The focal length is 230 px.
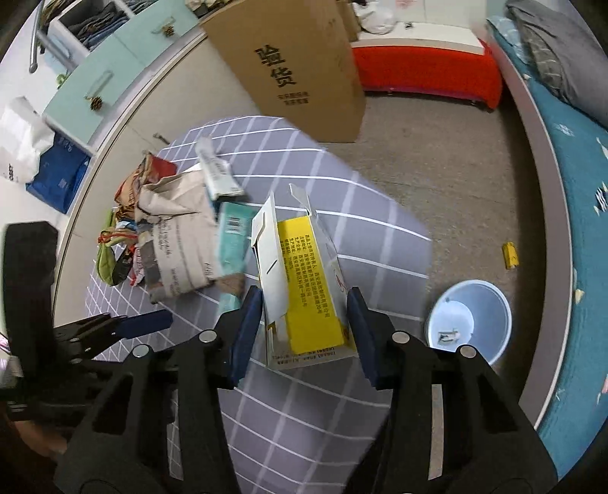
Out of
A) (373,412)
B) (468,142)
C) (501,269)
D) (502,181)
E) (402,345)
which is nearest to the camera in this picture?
(402,345)

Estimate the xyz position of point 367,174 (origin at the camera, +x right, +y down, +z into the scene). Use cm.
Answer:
(27.3, -27.2, 100.6)

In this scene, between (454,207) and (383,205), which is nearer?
(383,205)

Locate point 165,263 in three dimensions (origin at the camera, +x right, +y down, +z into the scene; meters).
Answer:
(-0.144, 0.030, 0.209)

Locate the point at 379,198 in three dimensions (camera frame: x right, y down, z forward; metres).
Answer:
(0.062, -0.031, 0.189)

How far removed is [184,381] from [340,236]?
0.486ft

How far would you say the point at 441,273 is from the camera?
2.446ft

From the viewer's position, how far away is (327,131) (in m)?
1.075

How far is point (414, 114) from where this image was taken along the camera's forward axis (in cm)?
103.0

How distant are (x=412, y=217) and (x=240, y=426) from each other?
23.6 centimetres

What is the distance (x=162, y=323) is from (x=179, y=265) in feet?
0.198

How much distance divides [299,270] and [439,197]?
927 millimetres

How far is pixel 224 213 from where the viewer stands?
0.212 meters

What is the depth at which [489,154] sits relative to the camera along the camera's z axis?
31.88 inches

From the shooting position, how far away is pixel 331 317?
4.18 inches

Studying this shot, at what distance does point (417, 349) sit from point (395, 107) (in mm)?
1338

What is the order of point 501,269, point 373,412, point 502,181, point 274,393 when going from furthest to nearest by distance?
1. point 502,181
2. point 501,269
3. point 274,393
4. point 373,412

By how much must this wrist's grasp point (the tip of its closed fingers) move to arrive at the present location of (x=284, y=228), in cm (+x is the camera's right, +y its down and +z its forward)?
(-1.5, -4.1, 1.5)

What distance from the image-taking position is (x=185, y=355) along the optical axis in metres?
0.066

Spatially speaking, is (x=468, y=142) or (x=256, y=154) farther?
(x=468, y=142)

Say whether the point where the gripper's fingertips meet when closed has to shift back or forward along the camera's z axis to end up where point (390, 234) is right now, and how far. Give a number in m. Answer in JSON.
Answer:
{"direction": "forward", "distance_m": 0.041}

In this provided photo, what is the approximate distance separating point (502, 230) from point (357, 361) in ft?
3.063

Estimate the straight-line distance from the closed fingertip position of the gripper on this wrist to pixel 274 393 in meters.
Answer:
0.094

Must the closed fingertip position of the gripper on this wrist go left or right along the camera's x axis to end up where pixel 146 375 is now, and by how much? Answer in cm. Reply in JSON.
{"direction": "left", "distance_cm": 5.3}

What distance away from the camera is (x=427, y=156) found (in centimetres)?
92.9

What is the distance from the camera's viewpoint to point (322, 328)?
4.06 inches

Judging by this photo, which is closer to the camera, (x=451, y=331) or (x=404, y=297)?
(x=404, y=297)
